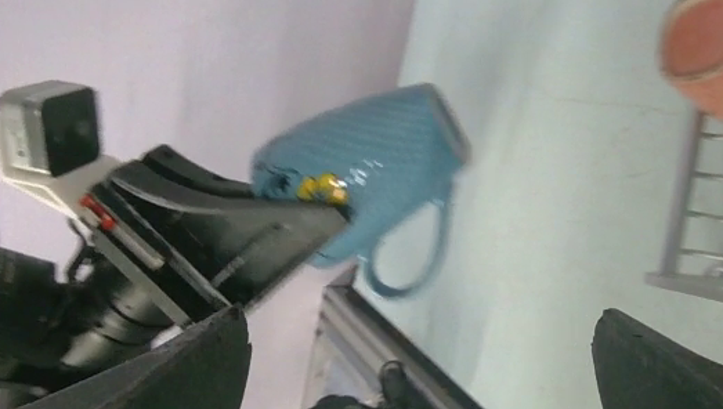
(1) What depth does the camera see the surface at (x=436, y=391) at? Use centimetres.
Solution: Its depth is about 62.7 cm.
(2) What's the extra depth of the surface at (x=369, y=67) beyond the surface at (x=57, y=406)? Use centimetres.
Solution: Looks like 73.1 cm.
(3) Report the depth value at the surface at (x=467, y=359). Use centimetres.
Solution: The depth is 59.5 cm.
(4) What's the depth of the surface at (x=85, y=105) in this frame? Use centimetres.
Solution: About 34.0 cm from the camera.
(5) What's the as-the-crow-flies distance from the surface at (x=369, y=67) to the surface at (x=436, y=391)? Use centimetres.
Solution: 43.7 cm
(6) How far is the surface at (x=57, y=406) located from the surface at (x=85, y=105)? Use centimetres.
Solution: I'd say 28.3 cm.
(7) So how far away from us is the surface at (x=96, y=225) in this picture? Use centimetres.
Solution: Roughly 31.6 cm from the viewpoint.
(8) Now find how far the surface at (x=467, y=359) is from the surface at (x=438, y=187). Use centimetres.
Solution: Approximately 33.2 cm.
